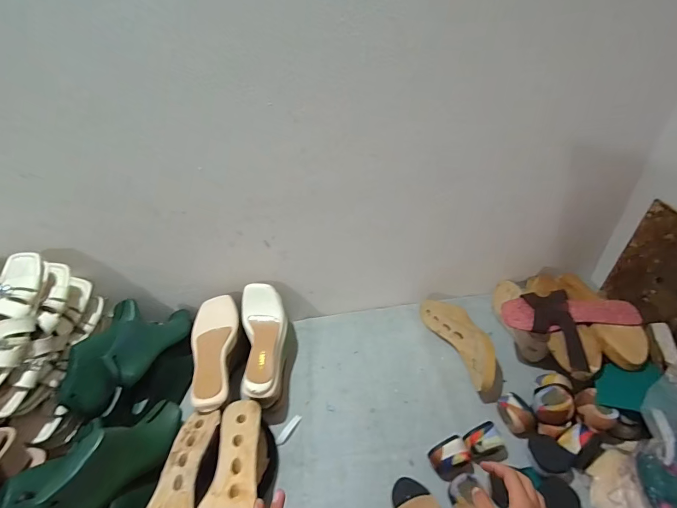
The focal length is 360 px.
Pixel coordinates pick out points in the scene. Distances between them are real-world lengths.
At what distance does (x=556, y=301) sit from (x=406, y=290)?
312mm

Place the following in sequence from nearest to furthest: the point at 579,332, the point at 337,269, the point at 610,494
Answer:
the point at 610,494 → the point at 579,332 → the point at 337,269

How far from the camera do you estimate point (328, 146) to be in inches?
24.55

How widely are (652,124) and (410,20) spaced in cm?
51.1

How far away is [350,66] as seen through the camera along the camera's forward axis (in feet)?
1.793

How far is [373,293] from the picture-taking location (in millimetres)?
868

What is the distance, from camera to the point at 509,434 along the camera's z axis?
0.614 metres

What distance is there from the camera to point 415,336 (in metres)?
0.805

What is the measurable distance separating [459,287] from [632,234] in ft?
1.207

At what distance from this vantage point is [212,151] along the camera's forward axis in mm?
593

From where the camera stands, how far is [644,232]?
710mm

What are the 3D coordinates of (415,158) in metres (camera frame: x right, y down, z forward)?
(0.148, -0.184, 0.689)

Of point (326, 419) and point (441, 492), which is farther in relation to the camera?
point (326, 419)

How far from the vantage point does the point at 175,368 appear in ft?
2.347

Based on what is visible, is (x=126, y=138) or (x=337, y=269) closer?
(x=126, y=138)

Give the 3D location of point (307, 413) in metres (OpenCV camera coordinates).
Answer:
(-0.059, 0.305, 0.687)

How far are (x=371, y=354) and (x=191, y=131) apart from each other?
0.555 m

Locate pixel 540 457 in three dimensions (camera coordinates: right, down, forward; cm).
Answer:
(33.2, 33.5, 58.8)

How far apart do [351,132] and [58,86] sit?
429 millimetres

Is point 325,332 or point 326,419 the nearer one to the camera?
point 326,419

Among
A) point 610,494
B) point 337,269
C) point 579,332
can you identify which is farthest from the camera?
point 337,269

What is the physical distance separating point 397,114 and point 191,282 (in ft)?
1.771

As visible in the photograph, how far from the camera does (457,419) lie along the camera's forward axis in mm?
640
